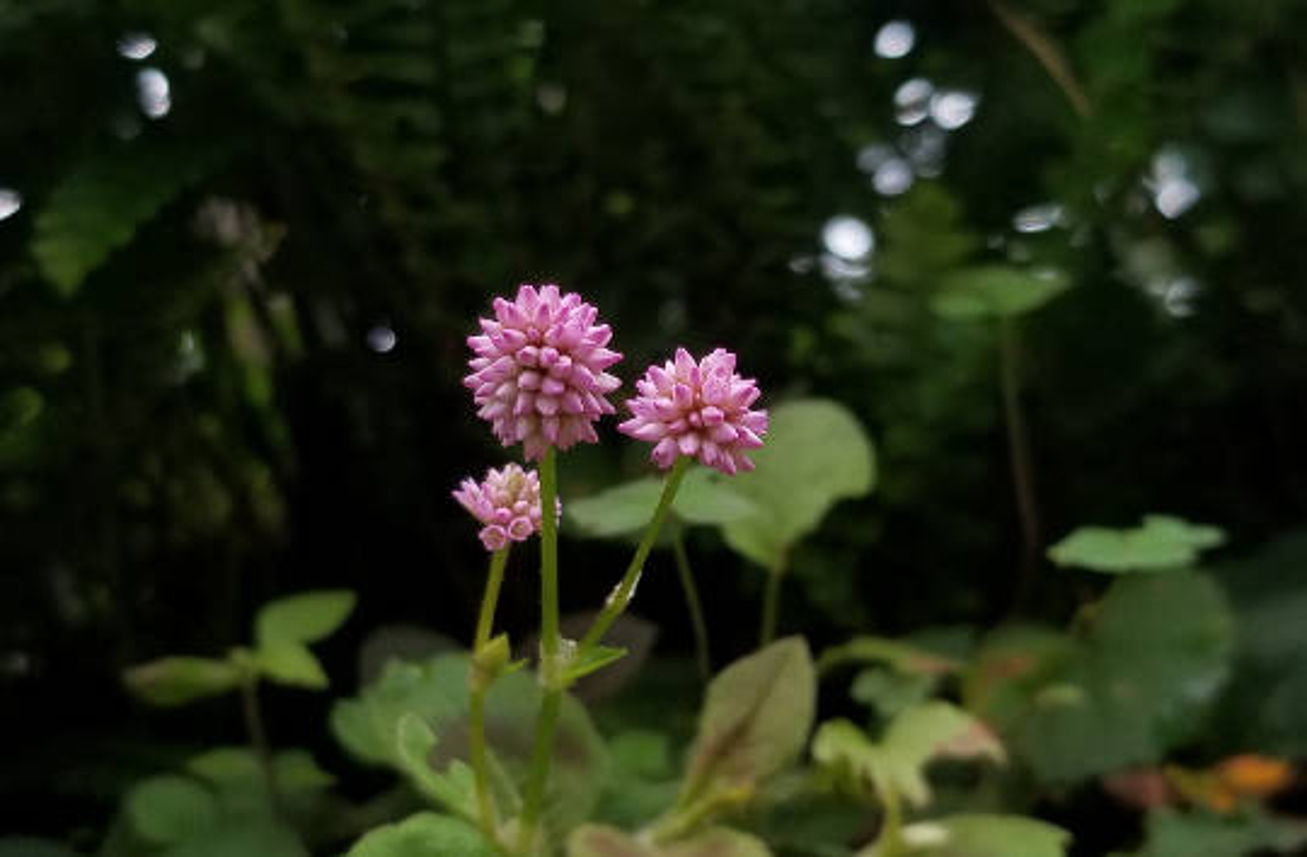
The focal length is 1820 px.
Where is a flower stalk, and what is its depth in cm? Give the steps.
Location: (480, 693)
Endpoints: (482, 831), (497, 550)
Apparent size = √((497 − 482)² + (831 − 550)²) = 281 px
Physical size ≈ 1.9 cm
Distance from the camera = focal length × physical size / apparent size = 1820 × 1.9 / 281 = 12.3 cm
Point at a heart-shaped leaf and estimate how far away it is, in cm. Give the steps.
Location: (799, 478)
Endpoints: (744, 555), (848, 410)
Apparent size = √((848 − 744)² + (555 − 410)²) = 178 px
Physical size ≈ 1.7 cm
Distance from the camera = focal length × physical size / apparent size = 1820 × 1.7 / 178 = 17.4 cm
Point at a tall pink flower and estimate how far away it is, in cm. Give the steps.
Location: (543, 371)
Endpoints: (538, 458), (543, 286)
Apparent size = √((543 − 538)² + (458 − 286)²) = 172 px
Physical size ≈ 1.0 cm
Distance from the camera = focal length × physical size / apparent size = 1820 × 1.0 / 172 = 10.6 cm
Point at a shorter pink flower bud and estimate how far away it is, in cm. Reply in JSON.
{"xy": [504, 504], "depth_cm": 11.9}
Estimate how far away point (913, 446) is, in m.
0.189
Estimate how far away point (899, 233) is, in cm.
19.5
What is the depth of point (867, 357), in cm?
19.2
